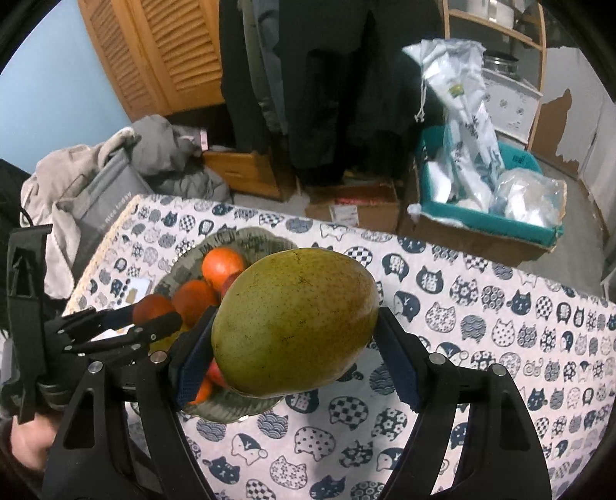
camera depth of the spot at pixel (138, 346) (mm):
118
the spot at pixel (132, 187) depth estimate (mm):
491
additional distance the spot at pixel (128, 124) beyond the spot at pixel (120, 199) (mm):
363
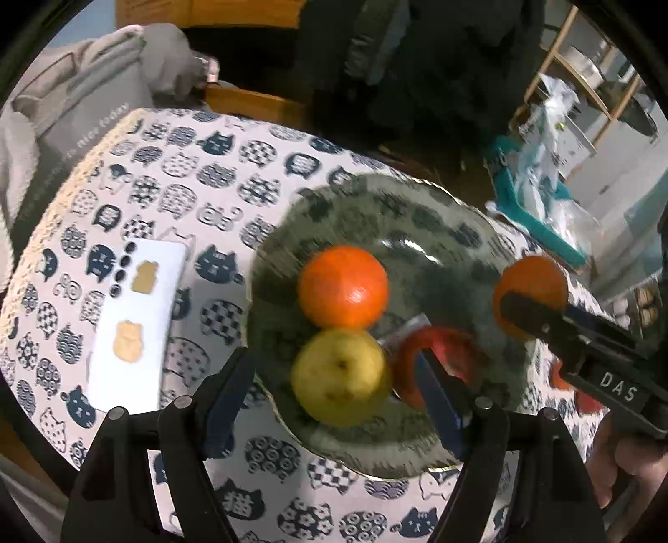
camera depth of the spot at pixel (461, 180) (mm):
550
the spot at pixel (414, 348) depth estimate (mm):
163
